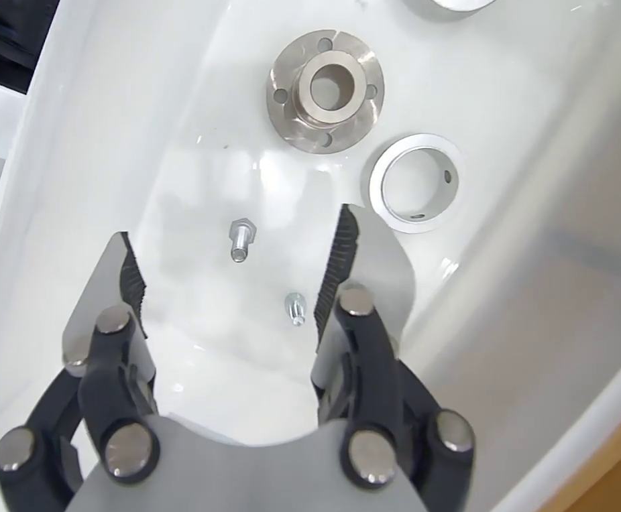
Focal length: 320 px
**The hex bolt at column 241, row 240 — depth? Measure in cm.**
The hex bolt at column 241, row 240 sits about 17.0 cm away.

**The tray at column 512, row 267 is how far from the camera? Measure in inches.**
7.3 in.

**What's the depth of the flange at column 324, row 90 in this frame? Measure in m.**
Depth: 0.150 m.

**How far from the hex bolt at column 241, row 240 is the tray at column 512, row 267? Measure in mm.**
They're about 144 mm apart.

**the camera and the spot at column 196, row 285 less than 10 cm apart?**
no

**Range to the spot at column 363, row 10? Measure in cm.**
Approximately 14.9 cm.

